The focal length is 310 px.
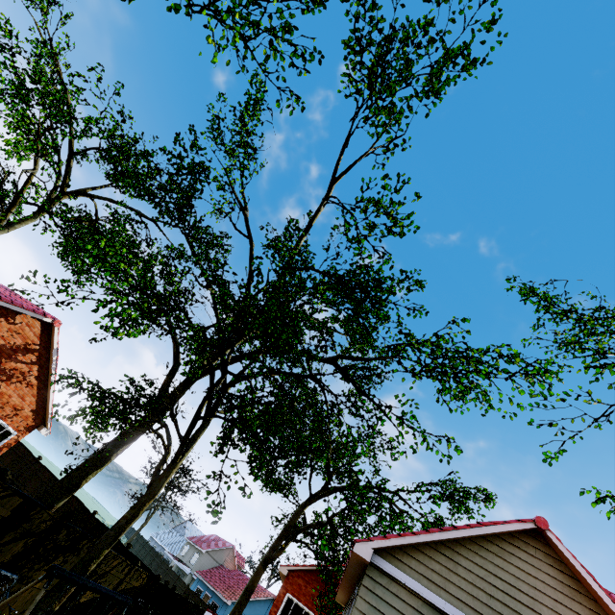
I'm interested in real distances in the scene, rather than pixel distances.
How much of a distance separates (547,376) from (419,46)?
540 inches

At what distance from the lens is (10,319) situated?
13.7 metres

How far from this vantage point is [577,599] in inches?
314

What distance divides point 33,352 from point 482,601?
1991 centimetres

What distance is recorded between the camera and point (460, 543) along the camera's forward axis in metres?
8.88

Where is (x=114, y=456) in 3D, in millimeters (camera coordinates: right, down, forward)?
(-9163, 7107, 14625)

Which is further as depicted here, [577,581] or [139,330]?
[139,330]

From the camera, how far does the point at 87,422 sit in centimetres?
970

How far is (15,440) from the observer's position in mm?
15555

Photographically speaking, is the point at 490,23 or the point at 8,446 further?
the point at 8,446

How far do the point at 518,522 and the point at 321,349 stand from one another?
8263 mm

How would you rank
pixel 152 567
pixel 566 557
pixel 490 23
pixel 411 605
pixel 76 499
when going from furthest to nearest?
pixel 152 567 → pixel 76 499 → pixel 490 23 → pixel 566 557 → pixel 411 605

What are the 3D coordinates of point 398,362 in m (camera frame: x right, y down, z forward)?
(4.10, 2.50, 13.89)

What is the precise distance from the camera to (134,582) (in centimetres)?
1381

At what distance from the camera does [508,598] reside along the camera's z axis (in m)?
8.00

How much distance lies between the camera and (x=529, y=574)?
8375 millimetres

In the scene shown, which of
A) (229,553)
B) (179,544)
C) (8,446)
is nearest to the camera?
(8,446)

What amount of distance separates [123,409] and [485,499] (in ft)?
69.4

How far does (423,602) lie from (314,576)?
1656 centimetres

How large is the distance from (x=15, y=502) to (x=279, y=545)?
53.9ft

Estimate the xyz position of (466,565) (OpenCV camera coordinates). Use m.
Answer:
(4.40, 7.13, 8.50)

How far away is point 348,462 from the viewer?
1354 centimetres

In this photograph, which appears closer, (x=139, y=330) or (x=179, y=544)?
(x=139, y=330)
